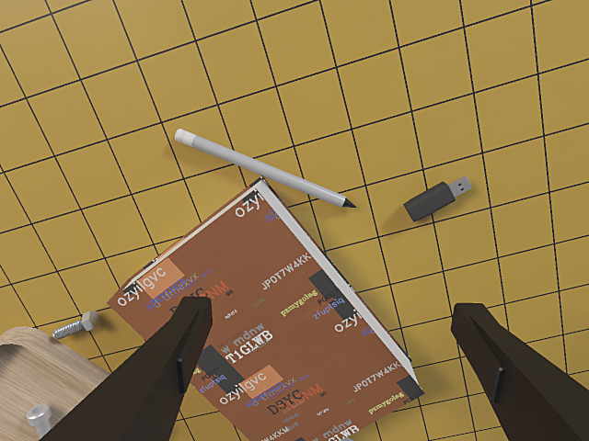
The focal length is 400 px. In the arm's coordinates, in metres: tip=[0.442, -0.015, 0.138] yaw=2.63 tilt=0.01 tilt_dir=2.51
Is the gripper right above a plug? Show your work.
Plug: at (435, 197)
Where the gripper would land: (318, 206)
Error right in the image ≈ 0.070 m
Error up in the image ≈ 0.010 m
Image right, in the arm's axes = (cos(yaw), sin(yaw)) = (cos(2.63), sin(2.63)) = (-0.872, 0.490)
Image up, in the arm's axes = (-sin(yaw), cos(yaw)) = (-0.490, -0.872)
Move = error right × image right + error up × image up = 0.070 × (-0.872, 0.490) + 0.010 × (-0.490, -0.872) = (-0.066, 0.026) m
Goal = tip + move = (0.442, -0.015) + (-0.066, 0.026) = (0.376, 0.011) m
Distance to move = √((-0.066)² + 0.026²) = 0.071 m
Lined up (within 0.02 m)? 0.071 ≥ 0.02, so no
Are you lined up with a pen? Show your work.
Pen: at (262, 168)
Where the gripper would land: (318, 206)
Error right in the image ≈ -0.035 m
Error up in the image ≈ 0.026 m
Image right, in the arm's axes = (cos(yaw), sin(yaw)) = (cos(2.63), sin(2.63)) = (-0.872, 0.490)
Image up, in the arm's axes = (-sin(yaw), cos(yaw)) = (-0.490, -0.872)
Move = error right × image right + error up × image up = -0.035 × (-0.872, 0.490) + 0.026 × (-0.490, -0.872) = (0.018, -0.040) m
Goal = tip + move = (0.442, -0.015) + (0.018, -0.040) = (0.460, -0.055) m
Distance to move = √(0.018² + (-0.040)²) = 0.044 m
Lined up (within 0.02 m)? 0.044 ≥ 0.02, so no
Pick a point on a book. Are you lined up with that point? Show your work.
Book: at (273, 325)
Where the gripper would land: (318, 206)
Error right in the image ≈ -0.027 m
Error up in the image ≈ -0.068 m
Image right, in the arm's axes = (cos(yaw), sin(yaw)) = (cos(2.63), sin(2.63)) = (-0.872, 0.490)
Image up, in the arm's axes = (-sin(yaw), cos(yaw)) = (-0.490, -0.872)
Move = error right × image right + error up × image up = -0.027 × (-0.872, 0.490) + (-0.068) × (-0.490, -0.872) = (0.057, 0.046) m
Goal = tip + move = (0.442, -0.015) + (0.057, 0.046) = (0.499, 0.031) m
Distance to move = √(0.057² + 0.046²) = 0.073 m
Lined up (within 0.02 m)? 0.073 ≥ 0.02, so no
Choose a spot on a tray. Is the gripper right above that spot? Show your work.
Tray: at (40, 379)
Where the gripper would land: (318, 206)
Error right in the image ≈ -0.210 m
Error up in the image ≈ -0.141 m
Image right, in the arm's axes = (cos(yaw), sin(yaw)) = (cos(2.63), sin(2.63)) = (-0.872, 0.490)
Image up, in the arm's axes = (-sin(yaw), cos(yaw)) = (-0.490, -0.872)
Move = error right × image right + error up × image up = -0.210 × (-0.872, 0.490) + (-0.141) × (-0.490, -0.872) = (0.252, 0.020) m
Goal = tip + move = (0.442, -0.015) + (0.252, 0.020) = (0.694, 0.005) m
Distance to move = √(0.252² + 0.020²) = 0.253 m
Lined up (within 0.02 m)? 0.253 ≥ 0.02, so no
